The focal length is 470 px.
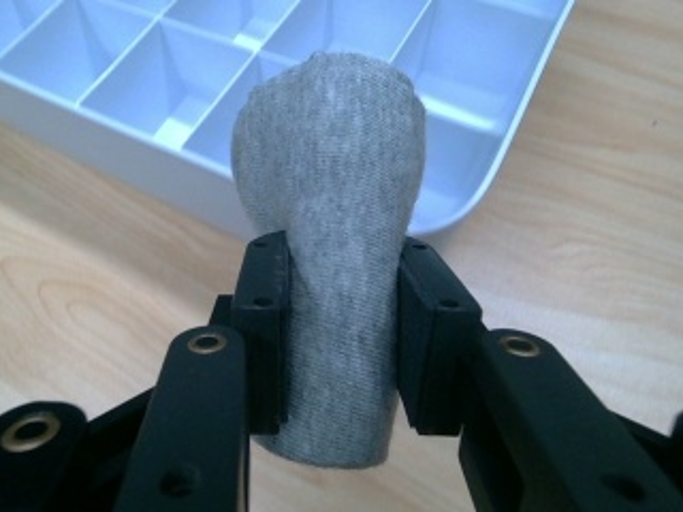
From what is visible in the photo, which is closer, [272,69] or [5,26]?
[272,69]

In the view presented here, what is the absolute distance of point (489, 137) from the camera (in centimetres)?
20.0

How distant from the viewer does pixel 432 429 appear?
82 mm

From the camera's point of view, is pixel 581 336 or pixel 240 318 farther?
pixel 581 336

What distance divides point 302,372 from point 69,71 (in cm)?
26.9

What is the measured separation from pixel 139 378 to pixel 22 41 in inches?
7.33

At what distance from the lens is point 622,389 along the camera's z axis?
0.21m

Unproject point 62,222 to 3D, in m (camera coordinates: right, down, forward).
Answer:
(-0.156, -0.019, 0.246)

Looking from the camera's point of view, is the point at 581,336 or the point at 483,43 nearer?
the point at 581,336

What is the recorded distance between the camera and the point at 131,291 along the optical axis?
0.23 meters

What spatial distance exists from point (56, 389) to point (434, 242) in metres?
0.19

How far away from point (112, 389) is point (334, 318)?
0.557ft

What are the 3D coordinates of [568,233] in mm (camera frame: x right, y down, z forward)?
(113, -11, 244)

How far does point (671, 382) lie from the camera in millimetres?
211

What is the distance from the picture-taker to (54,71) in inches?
9.89

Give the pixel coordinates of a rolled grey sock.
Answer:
[331, 214]

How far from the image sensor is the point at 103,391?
20.8cm

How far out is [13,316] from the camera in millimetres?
223
